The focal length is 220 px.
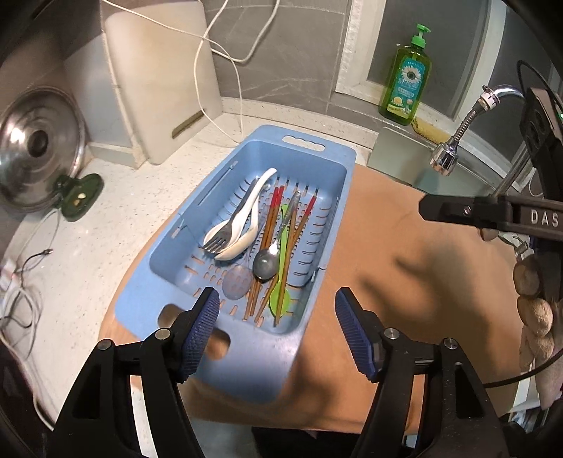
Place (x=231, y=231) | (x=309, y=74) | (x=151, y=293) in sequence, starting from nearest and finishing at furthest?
(x=151, y=293) < (x=231, y=231) < (x=309, y=74)

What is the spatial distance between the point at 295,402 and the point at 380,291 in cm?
18.4

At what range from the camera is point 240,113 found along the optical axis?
0.593 meters

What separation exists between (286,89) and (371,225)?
44.8 centimetres

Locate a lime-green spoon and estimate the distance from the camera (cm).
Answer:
(275,299), 25.2 cm

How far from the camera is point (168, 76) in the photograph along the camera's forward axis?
0.322 metres

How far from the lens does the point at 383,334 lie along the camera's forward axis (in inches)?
2.78

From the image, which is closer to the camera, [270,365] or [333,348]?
[270,365]

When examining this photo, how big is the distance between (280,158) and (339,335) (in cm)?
27.7

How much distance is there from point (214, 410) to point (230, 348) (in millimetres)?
111

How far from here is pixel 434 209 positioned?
0.544 ft

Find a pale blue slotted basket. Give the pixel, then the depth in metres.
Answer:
[318, 158], 0.316 metres

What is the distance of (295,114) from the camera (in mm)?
564

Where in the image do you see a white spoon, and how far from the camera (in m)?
(239,221), 0.303 m

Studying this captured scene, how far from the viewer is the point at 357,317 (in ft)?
0.273

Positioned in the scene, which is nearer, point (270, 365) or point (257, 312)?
point (270, 365)

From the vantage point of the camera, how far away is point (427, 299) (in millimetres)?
263

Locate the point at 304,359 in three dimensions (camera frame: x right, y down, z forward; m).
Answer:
(0.028, 0.136, 0.206)

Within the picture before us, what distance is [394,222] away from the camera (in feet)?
1.143

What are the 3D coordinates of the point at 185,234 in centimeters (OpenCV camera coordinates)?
(-11.6, 0.0, 25.4)
